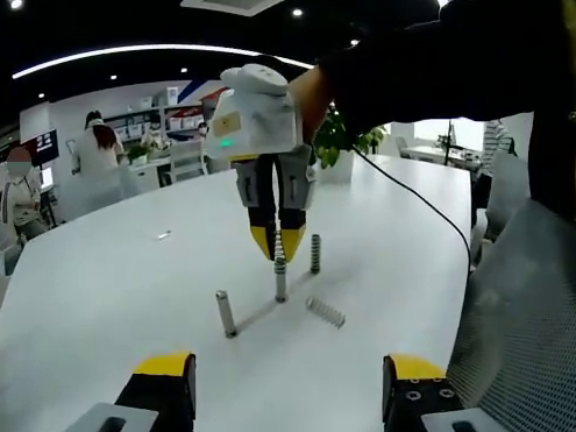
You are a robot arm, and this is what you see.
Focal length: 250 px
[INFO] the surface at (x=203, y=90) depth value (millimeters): 5376
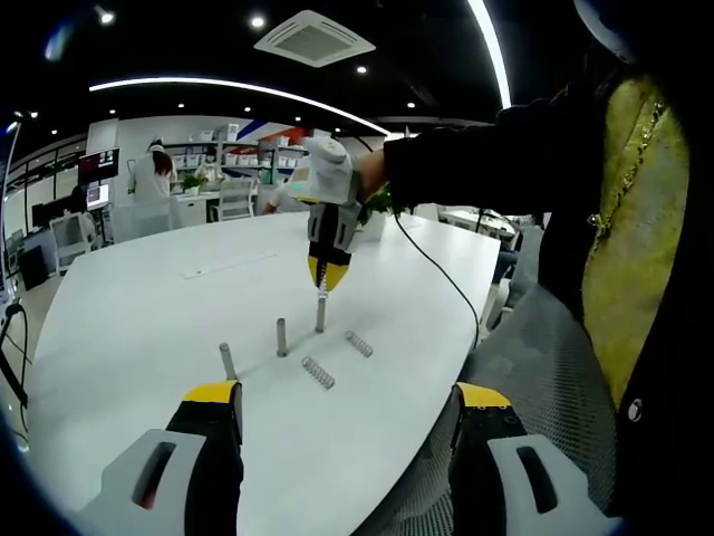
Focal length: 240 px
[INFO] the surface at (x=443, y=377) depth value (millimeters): 306
